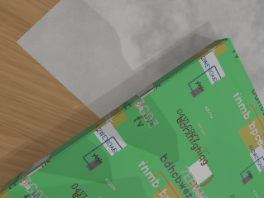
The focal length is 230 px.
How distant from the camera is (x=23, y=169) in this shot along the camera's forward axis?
17.8cm

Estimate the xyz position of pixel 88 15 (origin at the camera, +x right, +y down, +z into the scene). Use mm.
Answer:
(-30, -59, 172)

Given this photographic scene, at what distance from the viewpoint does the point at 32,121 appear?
17.5 centimetres

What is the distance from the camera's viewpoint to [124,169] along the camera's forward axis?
0.168 metres

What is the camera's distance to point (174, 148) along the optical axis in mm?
172

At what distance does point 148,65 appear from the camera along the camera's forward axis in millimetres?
183

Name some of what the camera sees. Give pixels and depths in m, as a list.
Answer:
- book (152, 166): 0.171 m

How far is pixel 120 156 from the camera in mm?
166

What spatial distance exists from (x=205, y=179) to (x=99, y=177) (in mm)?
84

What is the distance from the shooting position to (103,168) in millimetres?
166

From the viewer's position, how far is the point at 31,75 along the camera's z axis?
0.563ft

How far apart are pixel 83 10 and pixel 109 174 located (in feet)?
0.384

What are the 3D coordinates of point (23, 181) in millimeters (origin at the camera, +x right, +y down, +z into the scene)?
(-69, 54, 158)
